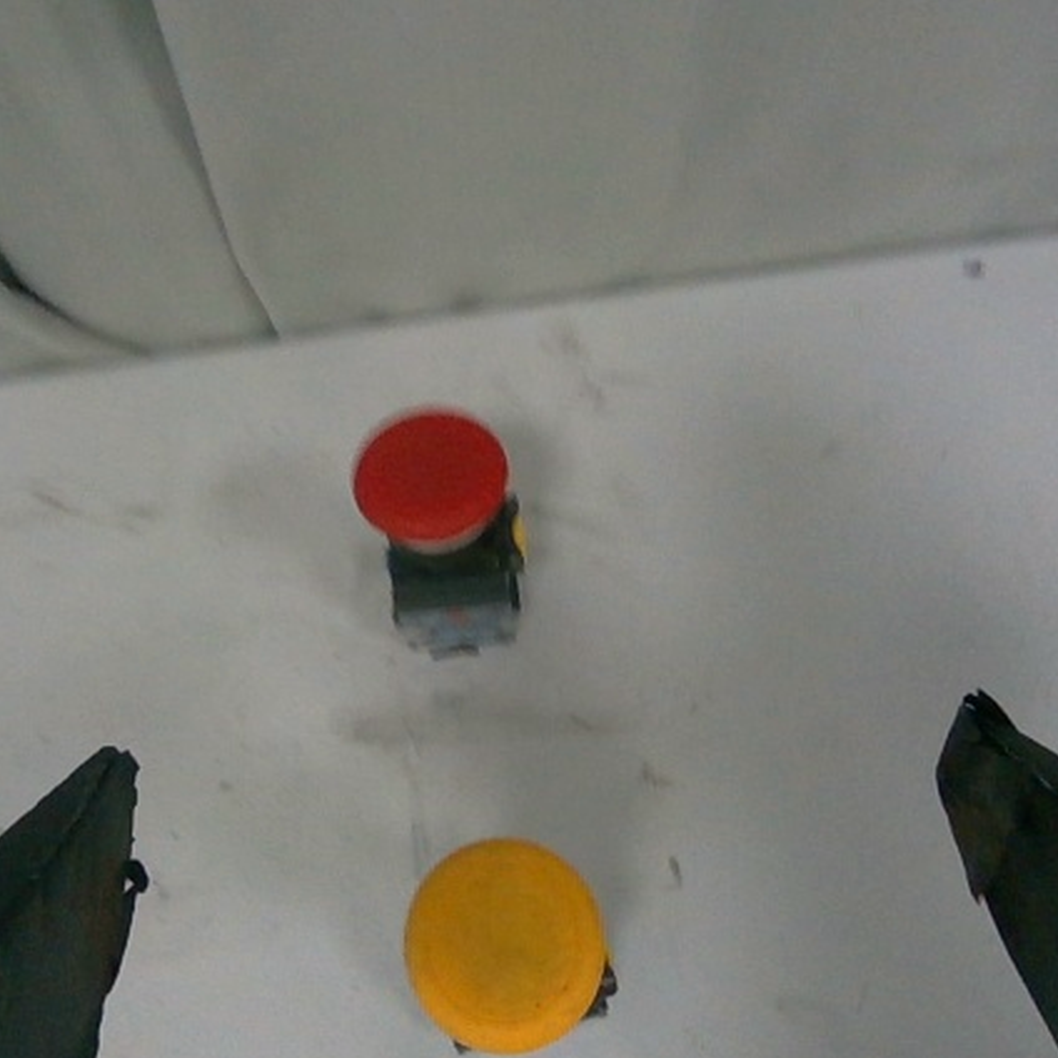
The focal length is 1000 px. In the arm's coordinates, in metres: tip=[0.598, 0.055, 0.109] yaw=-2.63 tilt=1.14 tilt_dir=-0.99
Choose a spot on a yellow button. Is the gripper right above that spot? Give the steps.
Yellow button: pixel (507, 941)
Going straight down, the gripper lands at: (543, 964)
Error right in the image ≈ -0.006 m
Error up in the image ≈ 0.003 m
Image right, in the arm's axes = (cos(yaw), sin(yaw)) = (cos(-2.63), sin(-2.63)) = (-0.872, -0.490)
Image up, in the arm's axes = (-sin(yaw), cos(yaw)) = (0.490, -0.872)
Move = error right × image right + error up × image up = -0.006 × (-0.872, -0.490) + 0.003 × (0.490, -0.872) = (0.007, 0.000) m
New position = tip + move = (0.598, 0.055) + (0.007, 0.000) = (0.605, 0.055) m
Length of the move = √(0.007² + 0.000²) = 0.007 m
Lined up (within 0.02 m)? 0.007 < 0.02, so yes
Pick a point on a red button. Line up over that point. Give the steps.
Red button: pixel (437, 525)
Going straight down, the gripper lands at: (543, 964)
Error right in the image ≈ -0.018 m
Error up in the image ≈ 0.096 m
Image right, in the arm's axes = (cos(yaw), sin(yaw)) = (cos(-2.63), sin(-2.63)) = (-0.872, -0.490)
Image up, in the arm's axes = (-sin(yaw), cos(yaw)) = (0.490, -0.872)
Move = error right × image right + error up × image up = -0.018 × (-0.872, -0.490) + 0.096 × (0.490, -0.872) = (0.063, -0.075) m
New position = tip + move = (0.598, 0.055) + (0.063, -0.075) = (0.661, -0.020) m
Length of the move = √(0.063² + (-0.075)²) = 0.098 m
Lined up before the move (within 0.02 m)? 0.098 ≥ 0.02, so no
